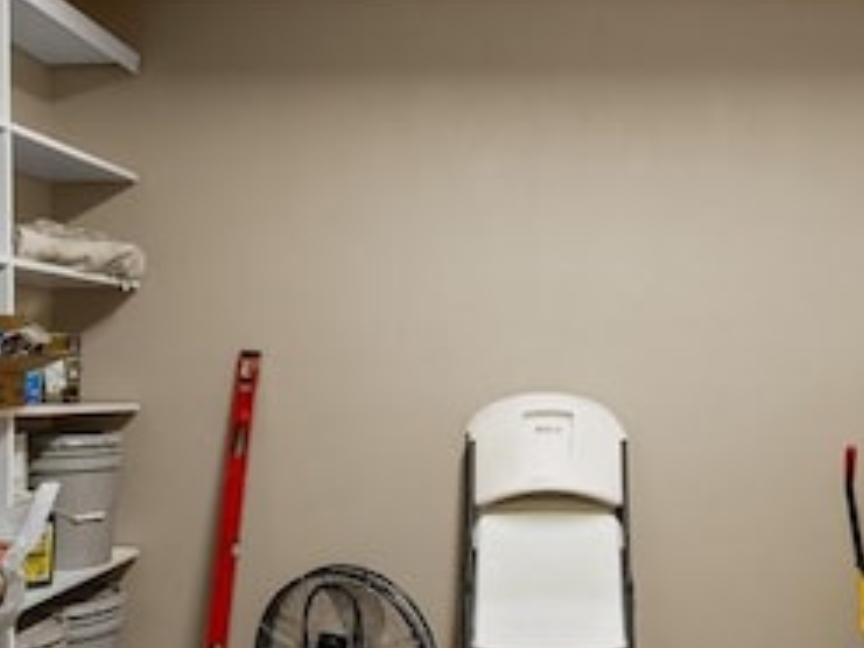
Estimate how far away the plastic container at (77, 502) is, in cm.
262.7
